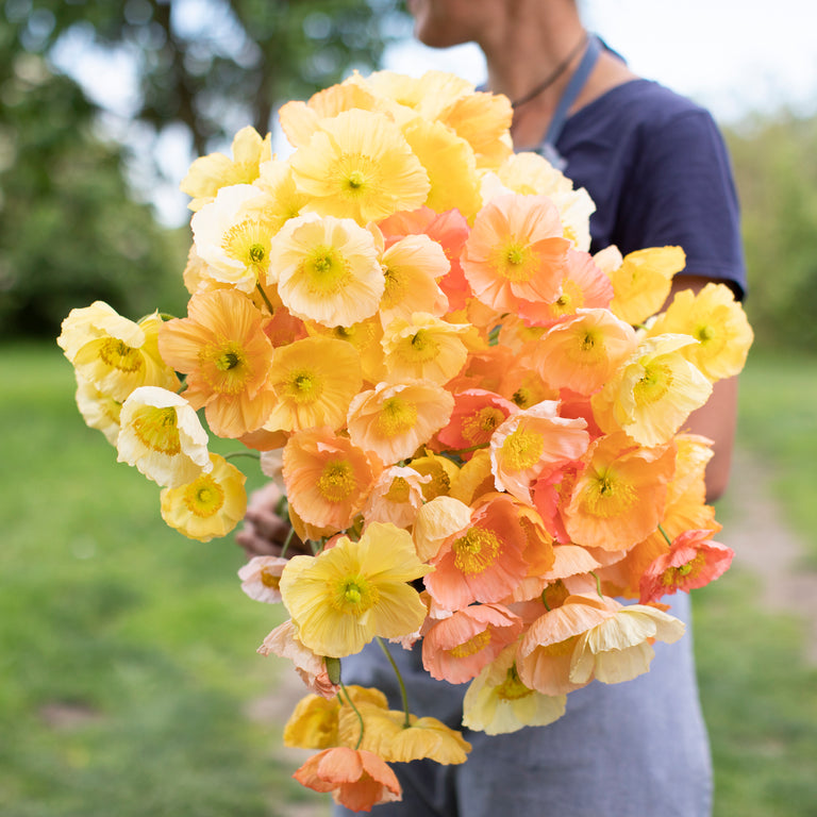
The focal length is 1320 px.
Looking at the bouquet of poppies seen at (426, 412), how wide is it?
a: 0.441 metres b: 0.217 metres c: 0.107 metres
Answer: a
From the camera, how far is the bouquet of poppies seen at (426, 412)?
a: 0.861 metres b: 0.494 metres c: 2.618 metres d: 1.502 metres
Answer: a
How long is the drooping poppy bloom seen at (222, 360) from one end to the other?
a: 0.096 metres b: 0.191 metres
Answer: a
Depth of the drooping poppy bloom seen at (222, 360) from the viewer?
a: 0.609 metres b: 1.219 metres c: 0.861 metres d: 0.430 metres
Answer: c
